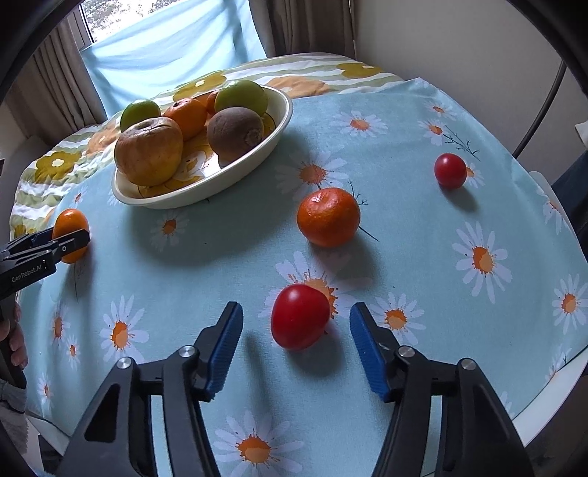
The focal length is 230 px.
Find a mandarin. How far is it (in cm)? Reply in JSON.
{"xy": [328, 217], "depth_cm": 12.3}
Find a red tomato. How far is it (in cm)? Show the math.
Position in the image: (300, 317)
Opposite edges: (272, 307), (326, 327)
Span in the image = sqrt((326 - 272)^2 + (327 - 307)^2) = 58 px
Actual span: about 2.9 cm
Distance from the camera = focal length * actual span / span in the image = 230 * 2.9 / 58 = 11.5 cm
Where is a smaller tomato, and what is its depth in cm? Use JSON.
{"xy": [450, 170], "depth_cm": 14.5}
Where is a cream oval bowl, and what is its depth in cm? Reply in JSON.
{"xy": [165, 202], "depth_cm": 14.3}
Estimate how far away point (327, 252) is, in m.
0.15
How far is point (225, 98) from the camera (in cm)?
18.0
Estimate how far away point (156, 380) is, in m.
0.06
